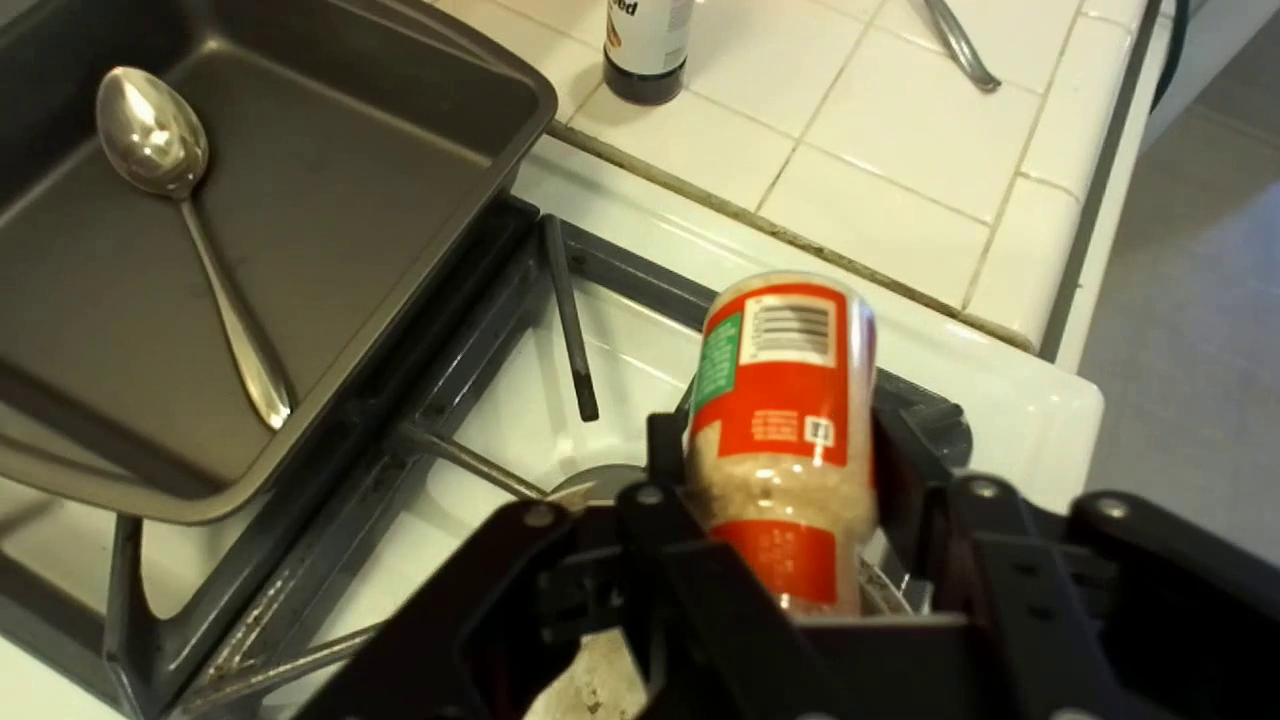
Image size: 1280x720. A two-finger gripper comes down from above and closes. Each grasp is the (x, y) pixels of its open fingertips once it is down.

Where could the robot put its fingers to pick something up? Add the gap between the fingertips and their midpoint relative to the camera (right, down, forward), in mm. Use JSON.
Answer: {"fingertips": [[82, 203], [220, 90]], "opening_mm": 81, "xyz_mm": [-225, -101, 337]}

